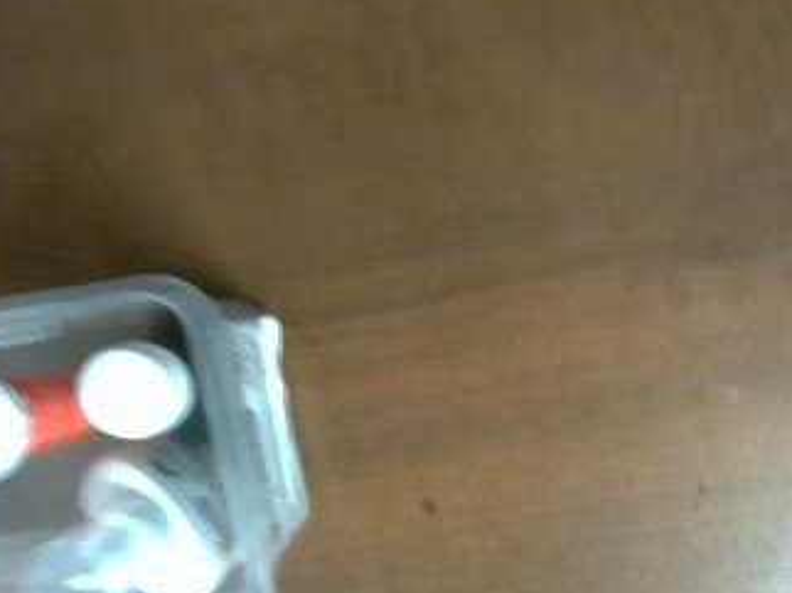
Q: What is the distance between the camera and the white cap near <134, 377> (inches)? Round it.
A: 10
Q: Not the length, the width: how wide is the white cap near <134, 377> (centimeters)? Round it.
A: 4
